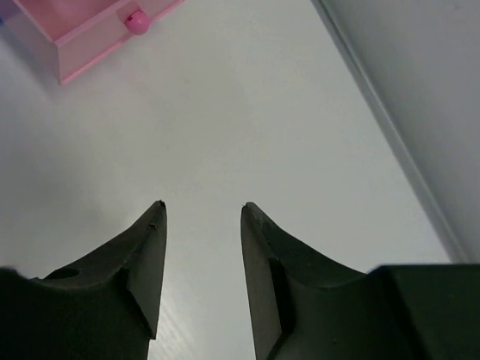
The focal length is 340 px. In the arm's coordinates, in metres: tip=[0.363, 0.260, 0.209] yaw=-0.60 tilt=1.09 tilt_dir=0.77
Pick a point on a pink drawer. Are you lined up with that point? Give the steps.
Pink drawer: at (67, 7)
Where the gripper would land if lowered straight down: (129, 220)
Error right in the image ≈ -0.070 m
Error up in the image ≈ 0.174 m
Image right, in the arm's axes = (cos(yaw), sin(yaw)) = (cos(-0.60), sin(-0.60)) = (0.825, -0.565)
Image up, in the arm's axes = (-sin(yaw), cos(yaw)) = (0.565, 0.825)
Move = error right × image right + error up × image up = -0.070 × (0.825, -0.565) + 0.174 × (0.565, 0.825) = (0.041, 0.183) m
Target = tip + move = (0.363, 0.260) + (0.041, 0.183) = (0.404, 0.443) m
Length of the move = √(0.041² + 0.183²) = 0.188 m
Lined up (within 0.02 m)? 0.188 ≥ 0.02, so no
